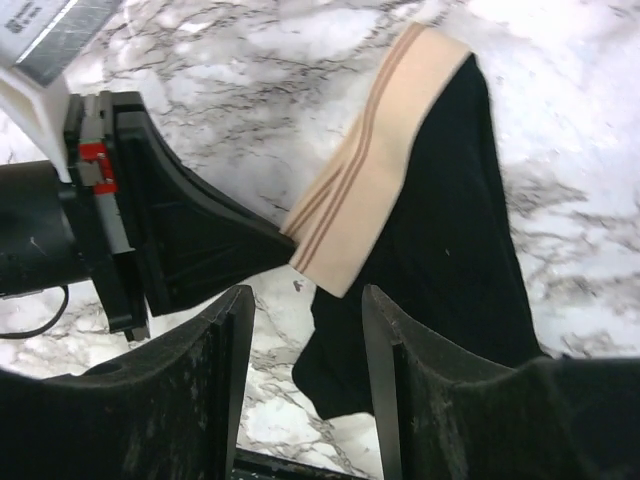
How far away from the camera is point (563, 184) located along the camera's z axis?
0.672 ft

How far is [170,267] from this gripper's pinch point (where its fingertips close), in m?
0.082

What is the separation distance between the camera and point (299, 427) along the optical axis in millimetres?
283

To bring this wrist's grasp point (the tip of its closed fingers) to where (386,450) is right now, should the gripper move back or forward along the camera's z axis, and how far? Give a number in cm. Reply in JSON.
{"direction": "back", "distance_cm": 5.5}

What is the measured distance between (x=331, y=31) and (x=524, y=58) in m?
0.103

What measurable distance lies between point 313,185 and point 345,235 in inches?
1.73

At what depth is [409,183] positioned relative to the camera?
19.9cm

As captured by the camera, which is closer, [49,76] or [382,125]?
[49,76]

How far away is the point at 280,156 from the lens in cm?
24.2

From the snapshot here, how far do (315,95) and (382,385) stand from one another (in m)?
0.180

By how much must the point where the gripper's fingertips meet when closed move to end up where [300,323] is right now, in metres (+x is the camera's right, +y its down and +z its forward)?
(-0.009, 0.035, 0.115)

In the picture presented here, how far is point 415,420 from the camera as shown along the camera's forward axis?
0.062 m

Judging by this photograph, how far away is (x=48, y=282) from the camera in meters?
0.165

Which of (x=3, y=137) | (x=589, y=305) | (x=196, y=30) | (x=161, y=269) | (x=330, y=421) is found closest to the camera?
(x=161, y=269)

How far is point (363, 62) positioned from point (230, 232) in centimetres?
11.9

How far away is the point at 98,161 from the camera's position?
140mm

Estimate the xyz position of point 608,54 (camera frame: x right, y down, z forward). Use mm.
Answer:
(138, -91, 188)

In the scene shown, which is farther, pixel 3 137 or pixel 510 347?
pixel 3 137

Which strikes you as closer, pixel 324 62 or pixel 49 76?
pixel 49 76

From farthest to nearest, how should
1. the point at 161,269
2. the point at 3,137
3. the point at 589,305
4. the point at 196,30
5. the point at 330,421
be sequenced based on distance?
the point at 3,137 > the point at 330,421 > the point at 196,30 > the point at 589,305 > the point at 161,269

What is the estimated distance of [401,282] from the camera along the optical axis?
214 millimetres

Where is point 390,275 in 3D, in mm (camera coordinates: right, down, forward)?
(37, 18, 214)

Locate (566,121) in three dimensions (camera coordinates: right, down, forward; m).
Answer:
(0.124, -0.062, 0.198)

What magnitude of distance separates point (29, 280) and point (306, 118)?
160mm

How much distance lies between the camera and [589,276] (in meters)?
0.211

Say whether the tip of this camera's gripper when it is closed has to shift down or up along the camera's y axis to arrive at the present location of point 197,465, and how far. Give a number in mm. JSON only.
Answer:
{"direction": "down", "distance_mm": 28}
